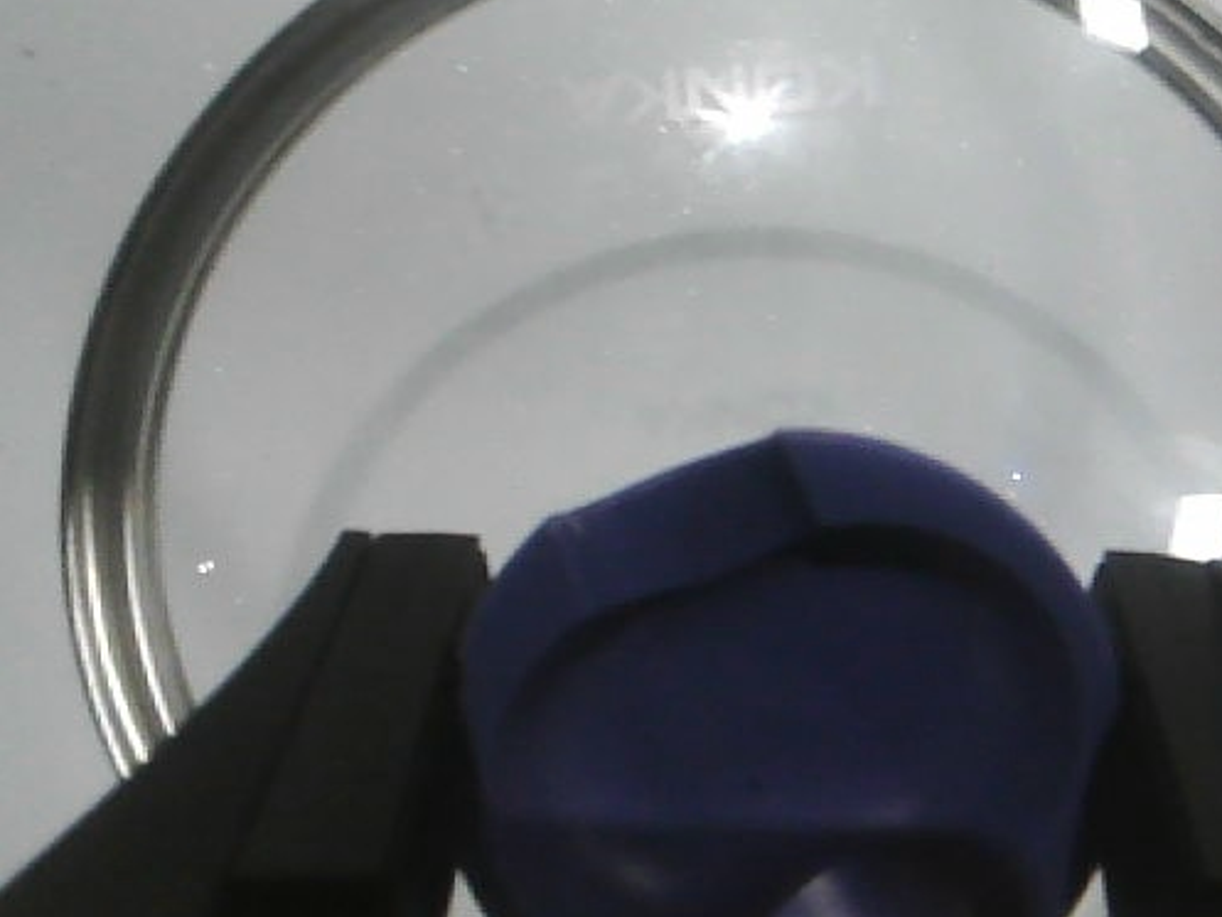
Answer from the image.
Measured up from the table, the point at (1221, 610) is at 113 millimeters.
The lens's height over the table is 210 millimeters.
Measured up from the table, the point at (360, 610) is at 115 millimeters.
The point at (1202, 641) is 116 millimeters above the table.
